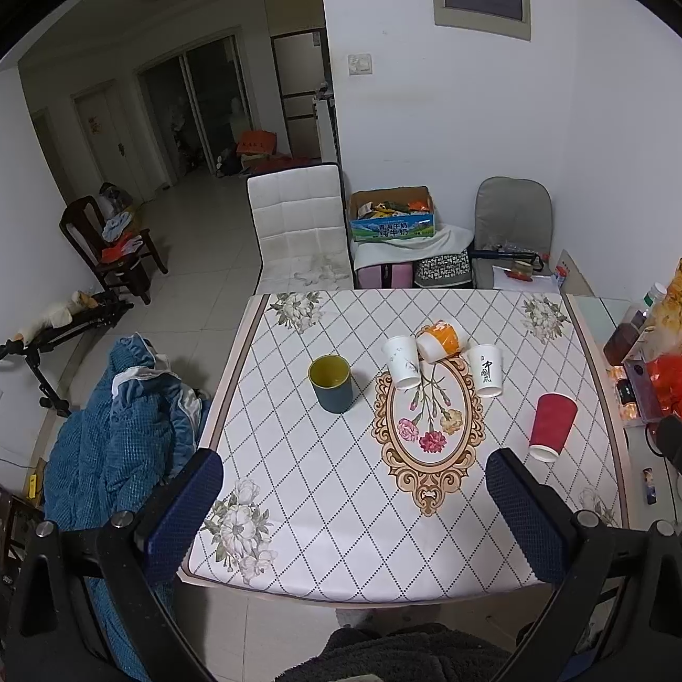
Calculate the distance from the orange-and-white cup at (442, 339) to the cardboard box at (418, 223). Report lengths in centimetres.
Straight line: 74.8 centimetres.

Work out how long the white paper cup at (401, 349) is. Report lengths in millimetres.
Probably 105 millimetres.

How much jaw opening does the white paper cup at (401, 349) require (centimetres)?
Somewhere near 6.1 centimetres.

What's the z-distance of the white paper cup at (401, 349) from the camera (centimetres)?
Maybe 61.3 centimetres.

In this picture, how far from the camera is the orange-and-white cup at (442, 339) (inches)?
24.3 inches or so.

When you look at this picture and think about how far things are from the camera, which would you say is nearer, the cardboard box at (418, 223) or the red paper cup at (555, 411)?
Should be the red paper cup.

